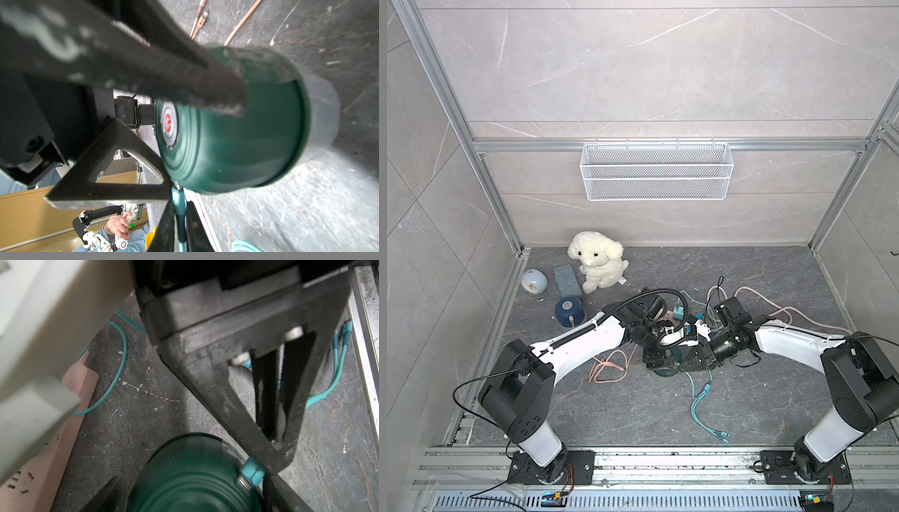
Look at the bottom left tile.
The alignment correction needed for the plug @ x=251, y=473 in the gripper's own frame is 1.0 inches right and 0.6 inches up.
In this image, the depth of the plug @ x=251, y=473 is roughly 3.3 inches.
